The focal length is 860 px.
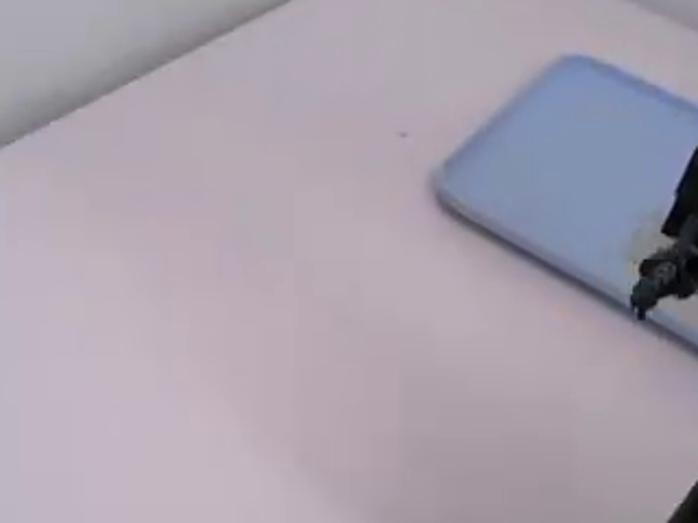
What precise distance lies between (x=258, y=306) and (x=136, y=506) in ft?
0.436

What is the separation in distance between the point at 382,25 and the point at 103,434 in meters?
0.453

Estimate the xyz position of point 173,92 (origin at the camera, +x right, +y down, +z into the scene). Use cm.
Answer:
(-11.8, -11.3, 57.1)

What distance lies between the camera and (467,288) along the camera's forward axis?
1.617 feet

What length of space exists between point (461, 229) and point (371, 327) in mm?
112

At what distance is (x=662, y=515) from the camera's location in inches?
15.99

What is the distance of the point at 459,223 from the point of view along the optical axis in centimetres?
53.6

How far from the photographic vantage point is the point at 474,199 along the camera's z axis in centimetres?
54.4

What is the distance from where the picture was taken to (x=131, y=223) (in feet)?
1.539

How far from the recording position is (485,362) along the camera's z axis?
1.485 feet

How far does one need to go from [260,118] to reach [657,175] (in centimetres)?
28.5

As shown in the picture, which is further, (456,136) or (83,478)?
(456,136)

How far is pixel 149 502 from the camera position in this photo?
349 mm

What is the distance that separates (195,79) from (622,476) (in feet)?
1.226

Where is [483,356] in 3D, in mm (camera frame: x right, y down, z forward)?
(71, 51, 456)

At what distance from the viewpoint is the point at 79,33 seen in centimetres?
53.0

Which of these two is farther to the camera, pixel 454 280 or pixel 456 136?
pixel 456 136

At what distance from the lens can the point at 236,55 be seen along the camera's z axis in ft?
2.041

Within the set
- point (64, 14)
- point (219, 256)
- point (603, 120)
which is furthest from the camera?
point (603, 120)

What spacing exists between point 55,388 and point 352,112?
1.002ft

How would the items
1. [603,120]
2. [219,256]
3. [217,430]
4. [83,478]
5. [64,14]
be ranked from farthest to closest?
[603,120], [64,14], [219,256], [217,430], [83,478]

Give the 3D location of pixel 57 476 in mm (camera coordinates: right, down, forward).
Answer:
(-122, 90, 347)
